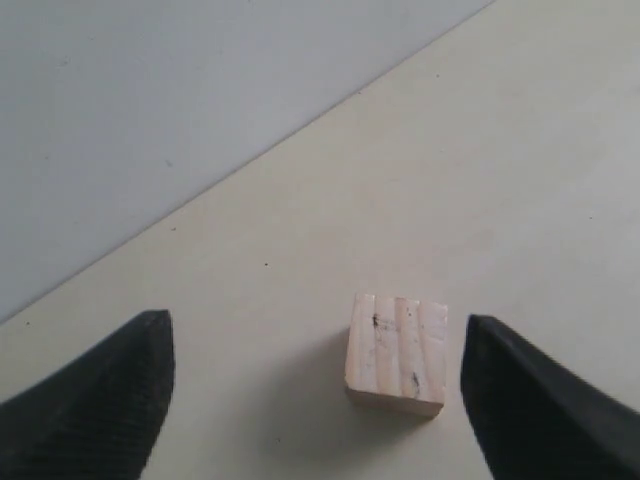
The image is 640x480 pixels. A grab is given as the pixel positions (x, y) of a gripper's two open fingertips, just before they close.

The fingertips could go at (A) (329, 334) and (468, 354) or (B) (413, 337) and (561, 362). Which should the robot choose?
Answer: A

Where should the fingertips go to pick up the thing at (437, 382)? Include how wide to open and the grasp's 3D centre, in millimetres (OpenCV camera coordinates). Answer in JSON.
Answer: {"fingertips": [[332, 349], [462, 368]], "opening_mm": 71, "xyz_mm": [43, 78, 273]}

